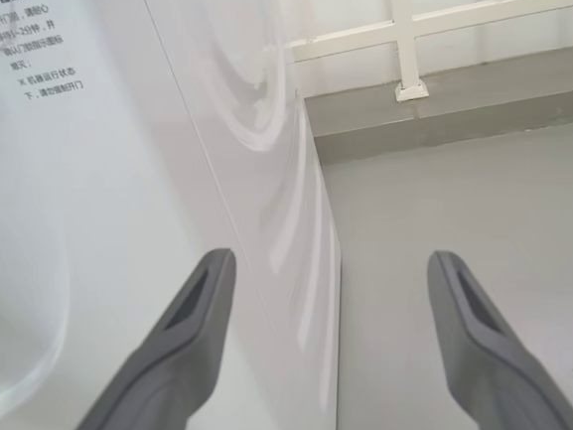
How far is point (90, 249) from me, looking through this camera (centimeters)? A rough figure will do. 27 cm.
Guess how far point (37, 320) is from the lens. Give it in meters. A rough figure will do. 0.34 m.
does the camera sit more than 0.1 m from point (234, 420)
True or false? True.
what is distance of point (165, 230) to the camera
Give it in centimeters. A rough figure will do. 26 cm.
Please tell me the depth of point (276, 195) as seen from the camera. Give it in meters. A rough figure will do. 0.44 m.
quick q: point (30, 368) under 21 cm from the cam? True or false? False.
